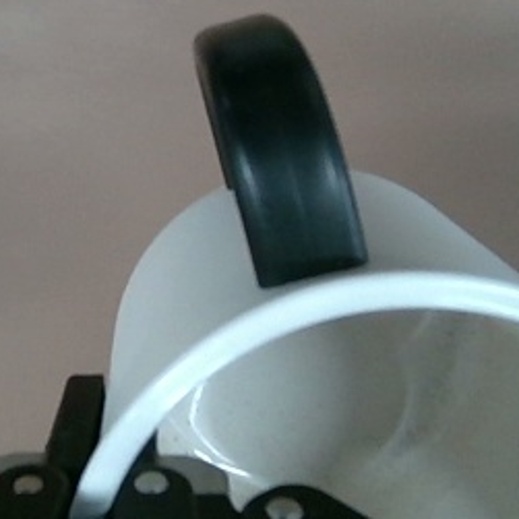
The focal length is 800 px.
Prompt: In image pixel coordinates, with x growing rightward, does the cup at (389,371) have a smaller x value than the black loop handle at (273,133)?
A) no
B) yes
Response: A) no

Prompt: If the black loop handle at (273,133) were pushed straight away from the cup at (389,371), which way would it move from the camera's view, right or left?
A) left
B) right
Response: A) left

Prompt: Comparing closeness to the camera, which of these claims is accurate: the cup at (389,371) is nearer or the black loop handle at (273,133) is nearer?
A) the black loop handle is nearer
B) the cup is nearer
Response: A) the black loop handle is nearer

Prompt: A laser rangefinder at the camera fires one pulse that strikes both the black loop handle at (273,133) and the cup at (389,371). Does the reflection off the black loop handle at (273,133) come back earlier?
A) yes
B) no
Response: A) yes

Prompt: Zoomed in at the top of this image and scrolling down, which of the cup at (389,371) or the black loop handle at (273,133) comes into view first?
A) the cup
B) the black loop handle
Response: B) the black loop handle

